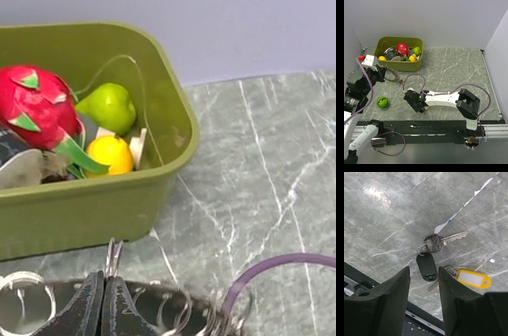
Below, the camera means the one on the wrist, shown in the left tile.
Operator: Before I do anything, I need to know how wide the green pear at column 107, row 106 is.
Robot: 74 millimetres
Operator: Let me check the distance from the bin at column 27, row 217 to the green pear at column 107, row 106.
Robot: 234 millimetres
Operator: What's the distance from my viewpoint to the bin at column 27, row 217?
Robot: 460 millimetres
